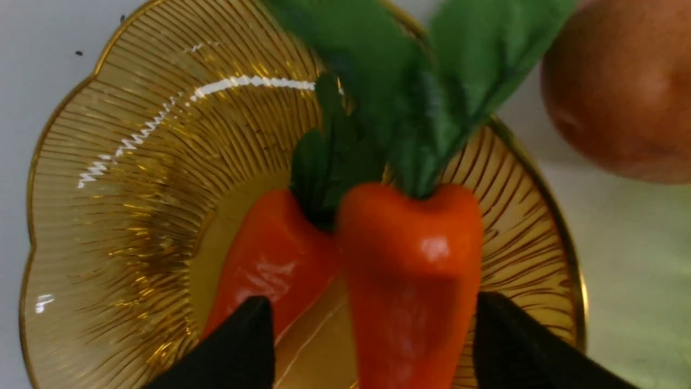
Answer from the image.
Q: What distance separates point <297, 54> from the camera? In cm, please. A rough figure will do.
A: 20
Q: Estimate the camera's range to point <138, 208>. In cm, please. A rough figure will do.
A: 25
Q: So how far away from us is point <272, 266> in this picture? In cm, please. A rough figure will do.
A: 18
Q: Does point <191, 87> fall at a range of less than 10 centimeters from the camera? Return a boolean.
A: False
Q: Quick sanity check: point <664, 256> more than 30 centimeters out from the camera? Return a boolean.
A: False
